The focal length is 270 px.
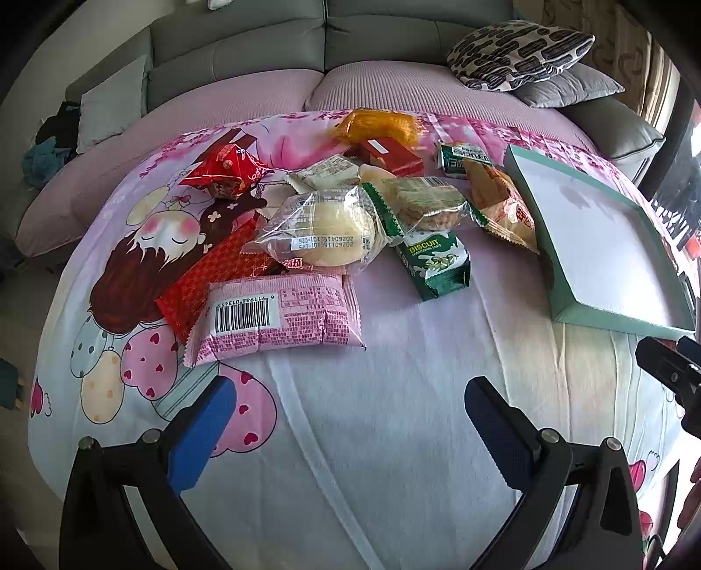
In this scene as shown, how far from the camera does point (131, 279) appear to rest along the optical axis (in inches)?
7.61

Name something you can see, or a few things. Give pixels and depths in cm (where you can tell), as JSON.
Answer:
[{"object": "green biscuit pack", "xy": [438, 263], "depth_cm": 16.6}, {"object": "clear-wrapped pale round bun", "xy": [324, 232]}, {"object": "cartoon-printed cloth", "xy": [394, 372], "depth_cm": 15.7}, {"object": "barcode", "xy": [276, 315], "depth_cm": 14.1}]

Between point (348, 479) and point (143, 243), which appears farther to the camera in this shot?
point (143, 243)

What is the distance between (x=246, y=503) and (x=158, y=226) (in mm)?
266

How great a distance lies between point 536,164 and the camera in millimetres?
254

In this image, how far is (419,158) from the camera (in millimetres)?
233

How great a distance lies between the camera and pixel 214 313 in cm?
13.8

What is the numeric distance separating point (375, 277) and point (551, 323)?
0.14 m

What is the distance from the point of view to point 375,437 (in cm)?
13.8

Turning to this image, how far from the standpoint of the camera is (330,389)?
153 mm

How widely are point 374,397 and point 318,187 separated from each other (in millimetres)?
177

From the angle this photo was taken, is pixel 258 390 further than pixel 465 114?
No

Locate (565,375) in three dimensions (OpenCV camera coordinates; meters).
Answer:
(0.157, 0.053, 0.144)

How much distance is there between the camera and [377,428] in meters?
0.14

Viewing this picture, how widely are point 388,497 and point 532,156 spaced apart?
1.270ft

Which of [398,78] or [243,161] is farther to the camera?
[398,78]

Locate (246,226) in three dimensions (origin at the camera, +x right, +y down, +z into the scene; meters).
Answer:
(-0.088, -0.064, 0.211)

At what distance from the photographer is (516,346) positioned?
160 millimetres
